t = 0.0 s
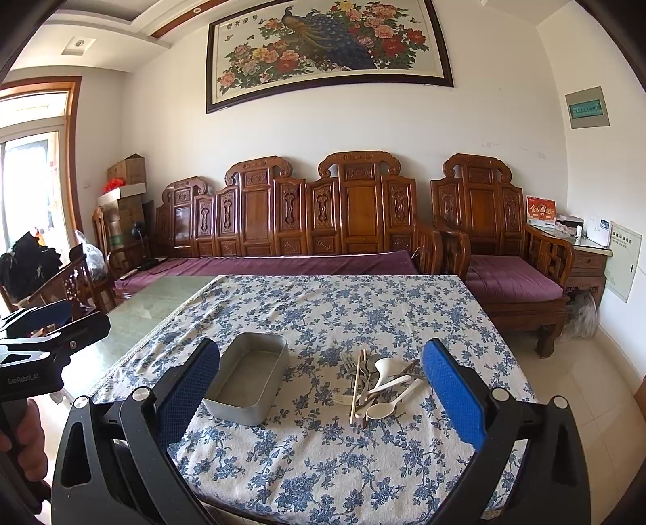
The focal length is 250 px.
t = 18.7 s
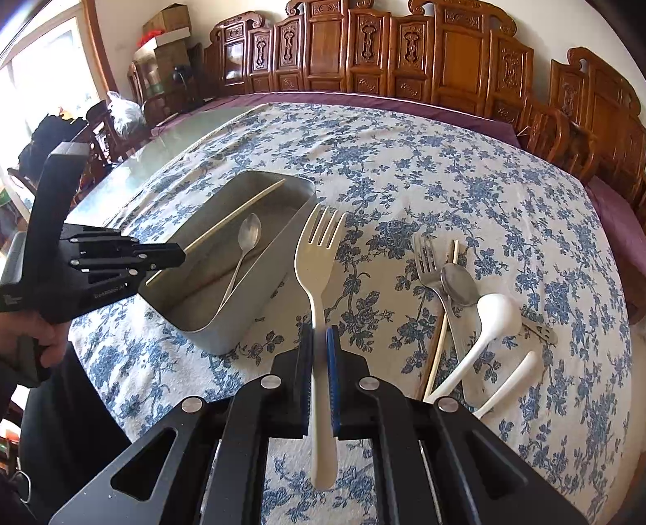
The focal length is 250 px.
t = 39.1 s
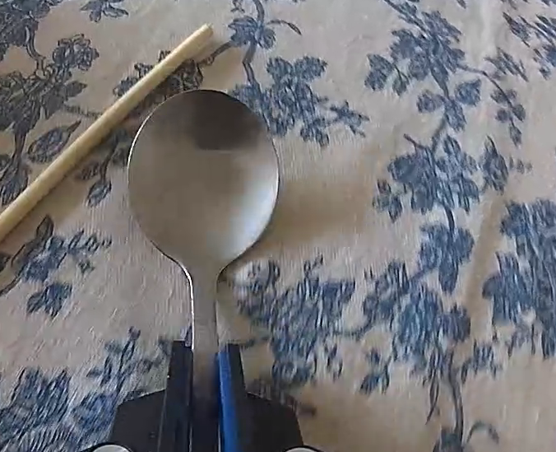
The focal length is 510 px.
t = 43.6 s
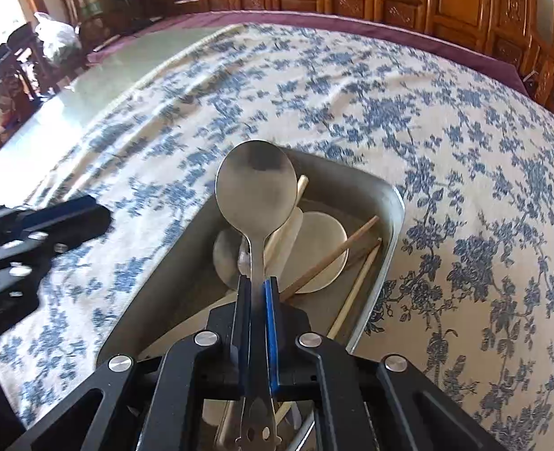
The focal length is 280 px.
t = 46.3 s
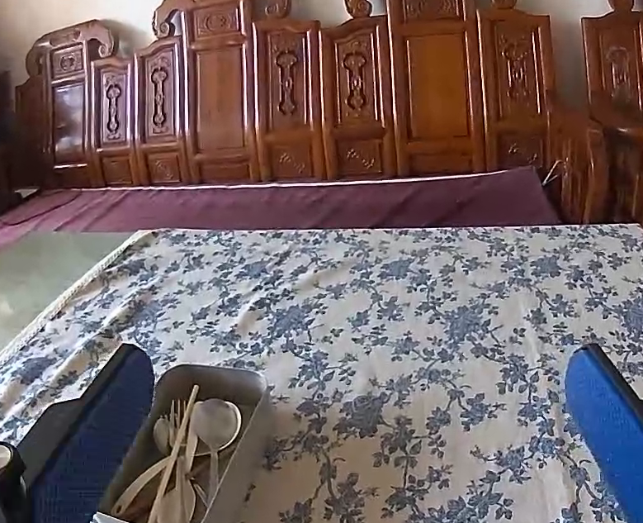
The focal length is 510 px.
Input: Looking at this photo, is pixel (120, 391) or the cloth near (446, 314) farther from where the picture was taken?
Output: The cloth near (446, 314).
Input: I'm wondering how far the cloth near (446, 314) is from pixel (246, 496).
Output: Roughly 35.1 centimetres.
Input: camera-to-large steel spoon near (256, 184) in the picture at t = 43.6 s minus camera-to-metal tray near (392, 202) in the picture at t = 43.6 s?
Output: Roughly -3.4 centimetres.
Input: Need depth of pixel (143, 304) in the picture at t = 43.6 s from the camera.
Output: Roughly 14.9 centimetres.
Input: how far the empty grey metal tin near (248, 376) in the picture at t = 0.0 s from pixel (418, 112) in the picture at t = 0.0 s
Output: Roughly 169.0 centimetres.
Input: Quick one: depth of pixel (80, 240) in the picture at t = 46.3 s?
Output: Roughly 104.6 centimetres.
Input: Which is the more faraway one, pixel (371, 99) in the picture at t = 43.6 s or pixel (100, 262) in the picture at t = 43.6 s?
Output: Pixel (371, 99) in the picture at t = 43.6 s.
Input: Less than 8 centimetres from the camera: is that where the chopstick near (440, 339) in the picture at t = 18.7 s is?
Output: No.
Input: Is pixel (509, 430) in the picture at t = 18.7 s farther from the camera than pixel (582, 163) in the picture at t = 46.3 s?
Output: No.
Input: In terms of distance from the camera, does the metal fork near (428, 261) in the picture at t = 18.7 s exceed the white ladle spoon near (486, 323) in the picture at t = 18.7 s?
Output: Yes.
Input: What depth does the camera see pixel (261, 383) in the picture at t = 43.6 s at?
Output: Roughly 8.8 centimetres.
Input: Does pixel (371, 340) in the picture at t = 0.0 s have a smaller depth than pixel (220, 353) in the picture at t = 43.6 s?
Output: No.
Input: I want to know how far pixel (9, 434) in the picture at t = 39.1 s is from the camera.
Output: Roughly 10.8 centimetres.
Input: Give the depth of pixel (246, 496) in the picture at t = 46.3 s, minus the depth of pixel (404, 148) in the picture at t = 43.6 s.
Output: 16.8 centimetres.
